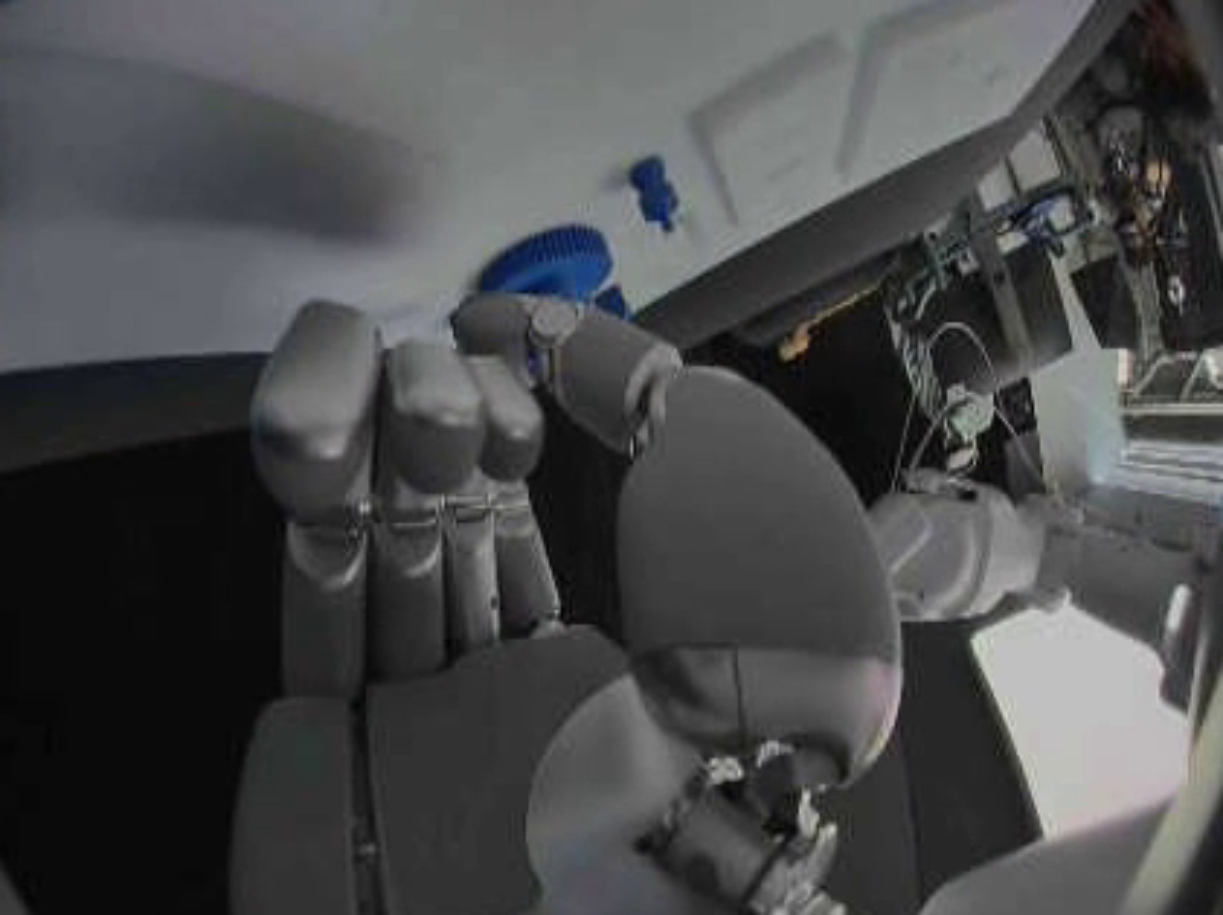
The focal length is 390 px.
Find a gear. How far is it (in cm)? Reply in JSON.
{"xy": [553, 265], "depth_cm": 14.2}
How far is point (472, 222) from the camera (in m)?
0.122
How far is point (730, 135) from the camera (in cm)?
11.0
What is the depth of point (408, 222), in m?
0.108
